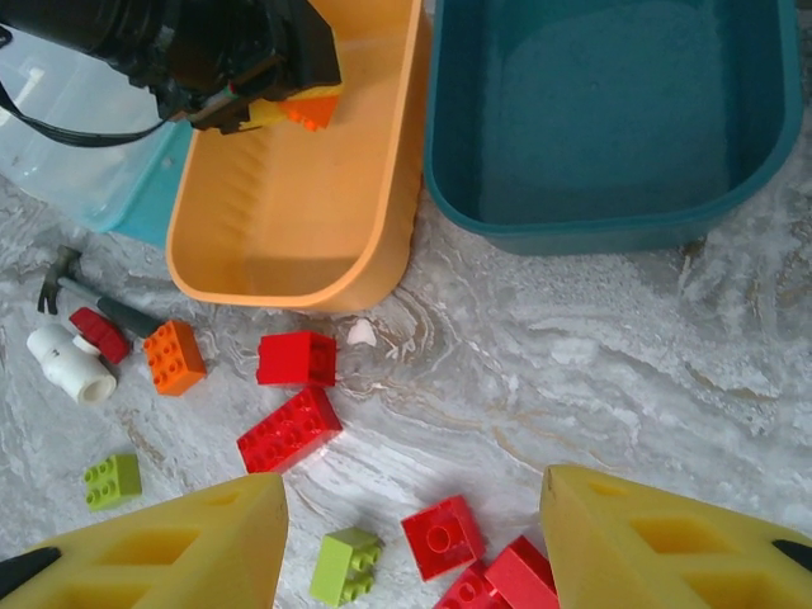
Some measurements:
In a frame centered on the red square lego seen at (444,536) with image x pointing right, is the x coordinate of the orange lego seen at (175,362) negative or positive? negative
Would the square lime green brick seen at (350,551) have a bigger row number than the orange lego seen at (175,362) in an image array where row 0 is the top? yes
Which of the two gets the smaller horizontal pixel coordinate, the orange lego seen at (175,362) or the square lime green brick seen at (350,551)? the orange lego
